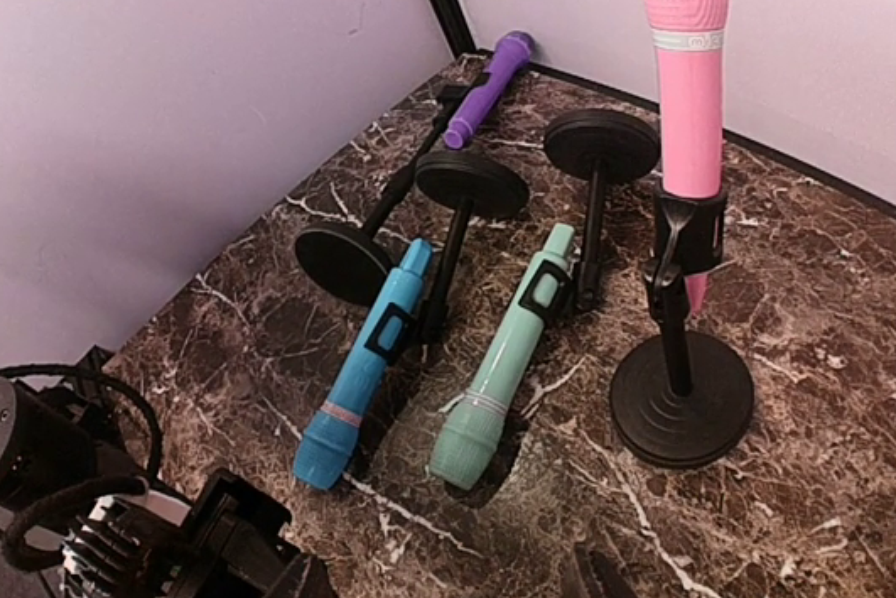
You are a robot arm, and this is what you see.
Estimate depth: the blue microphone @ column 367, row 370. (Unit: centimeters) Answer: approx. 47.8 centimeters
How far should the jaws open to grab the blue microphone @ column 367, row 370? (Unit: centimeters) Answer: approx. 3.6 centimeters
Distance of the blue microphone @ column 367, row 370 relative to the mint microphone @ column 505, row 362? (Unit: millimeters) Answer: approx. 118 millimeters
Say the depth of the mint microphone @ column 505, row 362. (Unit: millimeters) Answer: approx. 440 millimeters
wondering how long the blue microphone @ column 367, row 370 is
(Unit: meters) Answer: approx. 0.232 meters
